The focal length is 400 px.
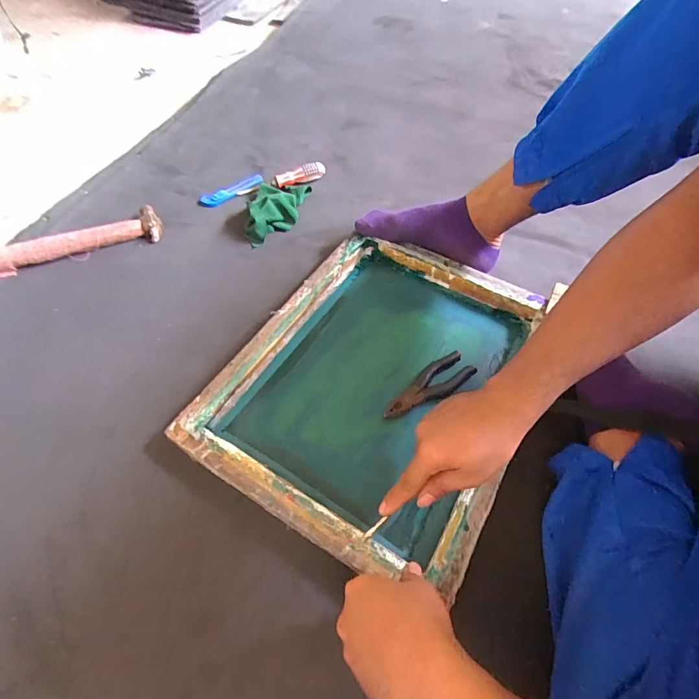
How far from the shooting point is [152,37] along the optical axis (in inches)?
44.83

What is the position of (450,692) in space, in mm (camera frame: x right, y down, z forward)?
(64, 216, 250)

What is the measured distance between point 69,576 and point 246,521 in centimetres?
18.0

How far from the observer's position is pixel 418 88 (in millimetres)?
1031

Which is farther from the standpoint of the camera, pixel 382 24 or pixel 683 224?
pixel 382 24

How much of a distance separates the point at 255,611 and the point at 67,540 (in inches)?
8.66

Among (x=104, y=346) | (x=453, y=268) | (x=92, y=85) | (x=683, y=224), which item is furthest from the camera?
(x=92, y=85)

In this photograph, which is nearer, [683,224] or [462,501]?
[683,224]

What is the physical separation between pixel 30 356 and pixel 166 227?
0.296 m

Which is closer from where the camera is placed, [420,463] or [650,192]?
[420,463]

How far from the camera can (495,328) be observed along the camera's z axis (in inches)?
23.84

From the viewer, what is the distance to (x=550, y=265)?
0.704 m

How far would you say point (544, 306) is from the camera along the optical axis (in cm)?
58.8

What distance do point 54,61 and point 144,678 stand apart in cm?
145.5

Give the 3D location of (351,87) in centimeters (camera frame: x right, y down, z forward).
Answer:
(0.6, -68.6, 103.9)

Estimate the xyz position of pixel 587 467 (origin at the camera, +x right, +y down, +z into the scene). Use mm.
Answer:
(272, 135, 455)

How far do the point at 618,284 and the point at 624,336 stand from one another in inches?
1.80

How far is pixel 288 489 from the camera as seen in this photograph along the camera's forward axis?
17.16 inches

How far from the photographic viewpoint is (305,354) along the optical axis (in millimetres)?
571

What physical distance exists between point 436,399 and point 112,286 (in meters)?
0.516

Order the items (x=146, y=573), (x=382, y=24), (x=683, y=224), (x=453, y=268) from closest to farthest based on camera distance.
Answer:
1. (x=683, y=224)
2. (x=146, y=573)
3. (x=453, y=268)
4. (x=382, y=24)

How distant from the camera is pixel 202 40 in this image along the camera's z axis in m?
1.207

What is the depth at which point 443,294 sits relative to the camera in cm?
64.8
